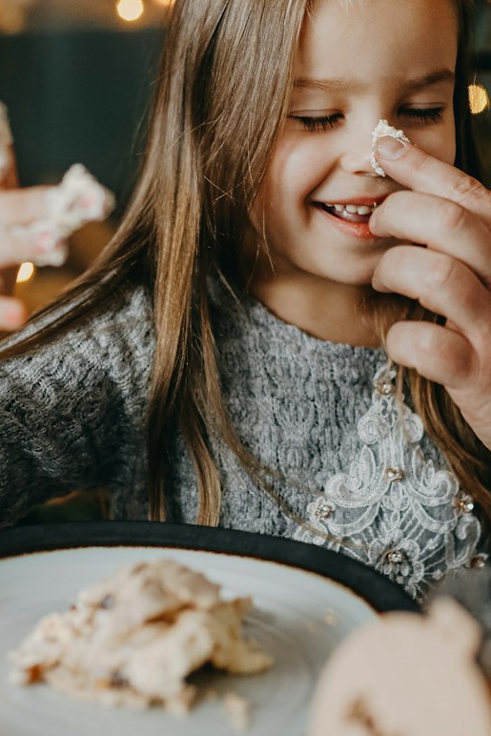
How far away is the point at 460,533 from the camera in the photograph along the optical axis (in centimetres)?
133

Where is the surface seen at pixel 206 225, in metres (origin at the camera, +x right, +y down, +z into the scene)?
(-0.04, -0.15, 1.33)

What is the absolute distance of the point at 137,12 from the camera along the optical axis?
277 centimetres

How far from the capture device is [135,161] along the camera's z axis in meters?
2.80

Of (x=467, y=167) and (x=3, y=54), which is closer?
(x=467, y=167)

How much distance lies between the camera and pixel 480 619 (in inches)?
25.4

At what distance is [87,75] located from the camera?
279 cm

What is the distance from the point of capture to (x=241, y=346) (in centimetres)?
136

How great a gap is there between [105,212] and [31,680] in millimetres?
276

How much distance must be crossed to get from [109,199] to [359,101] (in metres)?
0.50

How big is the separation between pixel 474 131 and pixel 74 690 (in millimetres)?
973

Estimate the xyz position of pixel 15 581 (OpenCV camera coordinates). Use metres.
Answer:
(-0.15, 0.14, 0.87)

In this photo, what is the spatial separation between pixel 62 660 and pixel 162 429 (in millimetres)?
514

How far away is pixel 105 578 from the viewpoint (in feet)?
2.86

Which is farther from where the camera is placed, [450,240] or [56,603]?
[450,240]

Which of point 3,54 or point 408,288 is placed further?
point 3,54

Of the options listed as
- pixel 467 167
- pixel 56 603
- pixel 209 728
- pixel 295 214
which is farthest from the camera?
pixel 467 167

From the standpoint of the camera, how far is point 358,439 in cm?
138

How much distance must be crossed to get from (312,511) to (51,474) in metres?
0.29

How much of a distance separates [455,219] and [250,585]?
0.35 m

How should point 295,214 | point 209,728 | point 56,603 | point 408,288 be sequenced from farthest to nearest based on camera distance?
1. point 295,214
2. point 408,288
3. point 56,603
4. point 209,728

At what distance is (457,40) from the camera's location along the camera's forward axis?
131cm

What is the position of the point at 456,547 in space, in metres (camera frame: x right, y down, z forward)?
(0.22, 0.18, 1.33)
